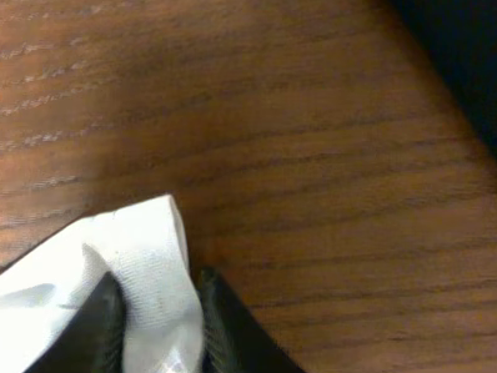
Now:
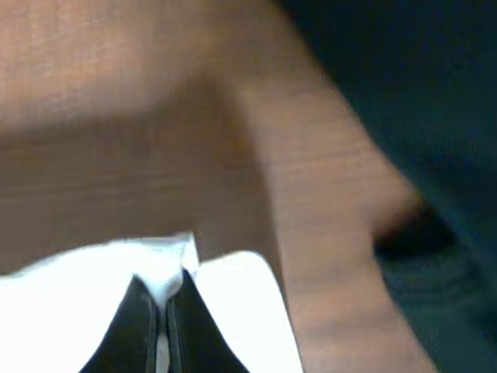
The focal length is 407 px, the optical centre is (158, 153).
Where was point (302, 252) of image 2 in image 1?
out of view
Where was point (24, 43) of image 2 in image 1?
[12, 98]
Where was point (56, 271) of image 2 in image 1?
out of view
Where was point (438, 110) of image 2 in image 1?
out of view
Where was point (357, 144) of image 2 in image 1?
out of view
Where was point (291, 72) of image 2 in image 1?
[432, 163]
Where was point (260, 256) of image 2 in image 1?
out of view
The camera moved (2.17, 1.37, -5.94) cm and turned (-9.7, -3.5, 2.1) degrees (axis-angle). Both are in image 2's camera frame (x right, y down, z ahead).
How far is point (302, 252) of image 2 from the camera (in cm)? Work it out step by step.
In image 1: out of view, so can't triangulate
Depth by eye ≈ 16.4 cm
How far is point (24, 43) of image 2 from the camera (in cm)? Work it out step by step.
In image 1: (12, 98)
Lens distortion: small
Without the rotation = (12, 98) rotated by (9.7, 3.5, -2.1) degrees = (32, 33)
Shift in y = 33 - 43 = -10 px
Pixels from centre = 33 - 153 = -120 px
Depth = (focal length · move down - pixels from centre · move ahead) / shift = (407 · 1.37 - (-120) · (-5.94)) / (-10) = (557.59 - 712.8) / (-10) = -155.21 / (-10) = 15.5 cm
